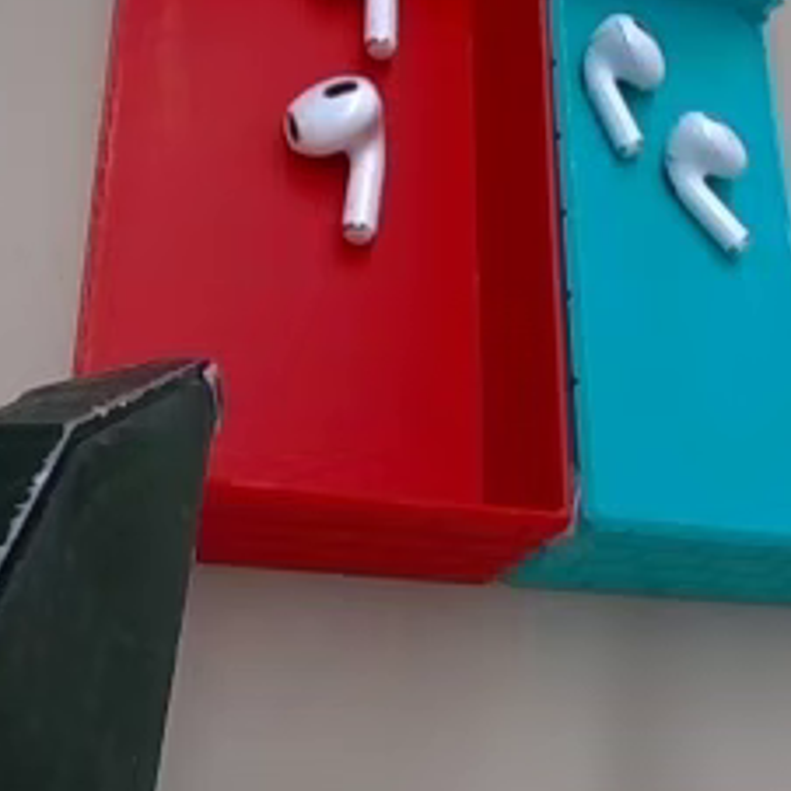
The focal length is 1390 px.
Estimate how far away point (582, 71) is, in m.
0.29
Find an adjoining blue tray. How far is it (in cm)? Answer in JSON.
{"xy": [701, 474], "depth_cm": 26.5}
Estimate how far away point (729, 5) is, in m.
0.32
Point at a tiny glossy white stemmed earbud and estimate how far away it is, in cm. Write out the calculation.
Pixel: (624, 54)
Edges: (624, 15), (624, 155)
Apparent size = 155 - 15 = 140 px
True size ≈ 3.0 cm
Distance = focal length * true size / apparent size = 1390 * 3.0 / 140 = 29.8 cm
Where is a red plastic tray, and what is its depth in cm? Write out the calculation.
Pixel: (393, 439)
Edges: (104, 132), (554, 171)
Apparent size = sqrt((554 - 104)^2 + (171 - 132)^2) = 452 px
True size ≈ 8.0 cm
Distance = focal length * true size / apparent size = 1390 * 8.0 / 452 = 24.6 cm
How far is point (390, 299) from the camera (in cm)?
25.3
